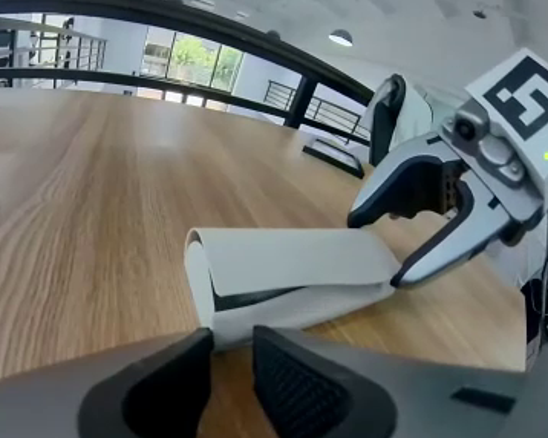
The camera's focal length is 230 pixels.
### Using depth, how far is the spot at (68, 323) from the spot at (140, 365) (centimetres)?
~5.8 cm

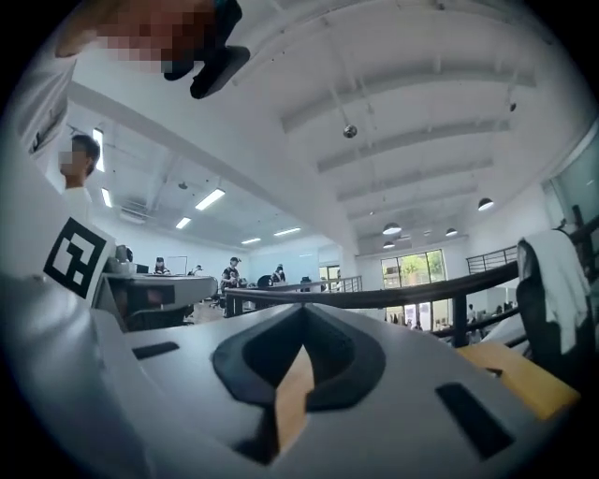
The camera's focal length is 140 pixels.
### Using depth, how far is the spot at (284, 298) from the spot at (333, 144) (centimetres)?
~301.4 cm

